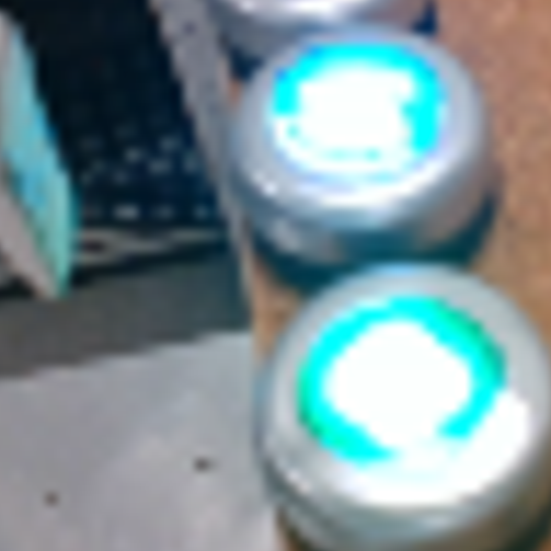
### Is the spot at pixel [212, 373] farther from the camera than the spot at pixel [177, 258], or is it the other way around? Return JSON.
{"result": "spot at pixel [177, 258]"}

### Is the spot at pixel [223, 430] at a shallower depth than the spot at pixel [40, 327]? Return JSON.
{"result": true}

### How much distance separates the camera from the spot at pixel [407, 258] in centimetres? Return JSON.
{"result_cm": 30}

### Give the depth of the spot at pixel [120, 315] relative to the camera. Measure in centimetres. Return JSON.
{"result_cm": 187}

### What is the depth value of the spot at pixel [246, 177] in centimetres? Return JSON.
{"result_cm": 30}

### Could you work out the distance between the spot at pixel [223, 430] and the spot at pixel [120, 315] in centimetres? Return JSON.
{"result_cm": 109}

